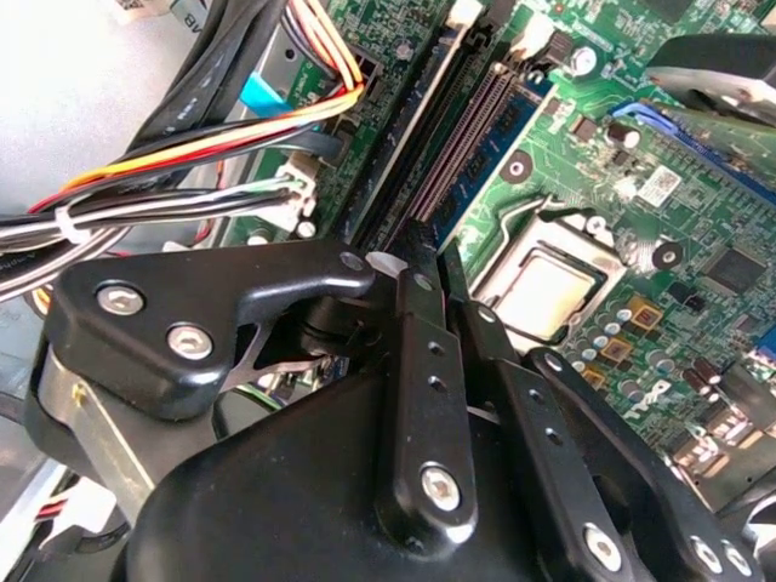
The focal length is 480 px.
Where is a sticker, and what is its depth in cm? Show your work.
Pixel: (663, 181)
Opposite edges: (647, 201), (672, 171)
Size in the image = sqrt((672 - 647)^2 + (201 - 171)^2) = 39 px
Actual size ≈ 1.3 cm
Distance = focal length * actual size / size in the image = 480 * 1.3 / 39 = 16.0 cm
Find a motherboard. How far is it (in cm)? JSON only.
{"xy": [608, 211], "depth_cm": 18.0}
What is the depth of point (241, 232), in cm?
17.8
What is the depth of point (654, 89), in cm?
15.9
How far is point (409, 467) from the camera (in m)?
0.07
